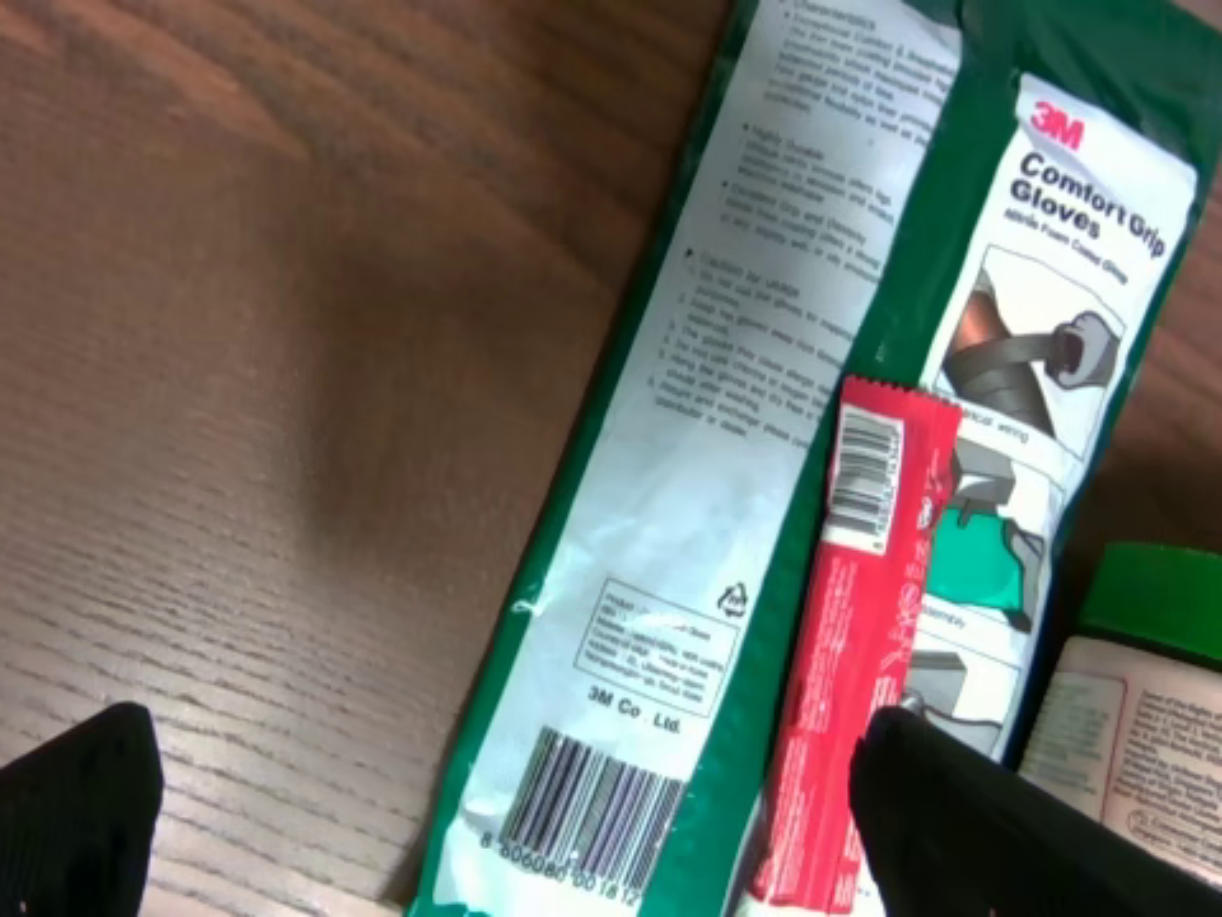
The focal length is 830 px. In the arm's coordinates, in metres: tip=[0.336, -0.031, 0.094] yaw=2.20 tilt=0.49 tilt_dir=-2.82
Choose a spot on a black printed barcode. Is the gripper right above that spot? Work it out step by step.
Black printed barcode: pixel (591, 811)
Spot straight below the gripper: (424, 600)
Offset right in the picture ~ 0.038 m
Offset up in the picture ~ -0.048 m
Picture right, in the arm's axes = (cos(yaw), sin(yaw)) = (cos(2.20), sin(2.20)) = (-0.589, 0.808)
Picture up, in the arm's axes = (-sin(yaw), cos(yaw)) = (-0.808, -0.589)
Move = offset right * picture right + offset up * picture up = 0.038 * (-0.589, 0.808) + (-0.048) * (-0.808, -0.589) = (0.016, 0.059) m
Goal = tip + move = (0.336, -0.031) + (0.016, 0.059) = (0.352, 0.028) m
Distance to move = sqrt(0.016**2 + 0.059**2) = 0.061 m
Lined up (within 0.02 m)? 0.061 >= 0.02, so no
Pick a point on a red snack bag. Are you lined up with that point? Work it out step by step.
Red snack bag: pixel (897, 424)
Spot straight below the gripper: (424, 600)
Offset right in the picture ~ 0.110 m
Offset up in the picture ~ 0.044 m
Picture right, in the arm's axes = (cos(yaw), sin(yaw)) = (cos(2.20), sin(2.20)) = (-0.589, 0.808)
Picture up, in the arm's axes = (-sin(yaw), cos(yaw)) = (-0.808, -0.589)
Move = offset right * picture right + offset up * picture up = 0.110 * (-0.589, 0.808) + 0.044 * (-0.808, -0.589) = (-0.100, 0.063) m
Goal = tip + move = (0.336, -0.031) + (-0.100, 0.063) = (0.236, 0.032) m
Distance to move = sqrt((-0.100)**2 + 0.063**2) = 0.118 m
Lined up (within 0.02 m)? 0.118 >= 0.02, so no
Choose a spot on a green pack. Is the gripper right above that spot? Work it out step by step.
Green pack: pixel (943, 179)
Spot straight below the gripper: (424, 600)
Offset right in the picture ~ 0.123 m
Offset up in the picture ~ 0.104 m
Picture right, in the arm's axes = (cos(yaw), sin(yaw)) = (cos(2.20), sin(2.20)) = (-0.589, 0.808)
Picture up, in the arm's axes = (-sin(yaw), cos(yaw)) = (-0.808, -0.589)
Move = offset right * picture right + offset up * picture up = 0.123 * (-0.589, 0.808) + 0.104 * (-0.808, -0.589) = (-0.156, 0.038) m
Goal = tip + move = (0.336, -0.031) + (-0.156, 0.038) = (0.180, 0.007) m
Distance to move = sqrt((-0.156)**2 + 0.038**2) = 0.161 m
Lined up (within 0.02 m)? 0.161 >= 0.02, so no
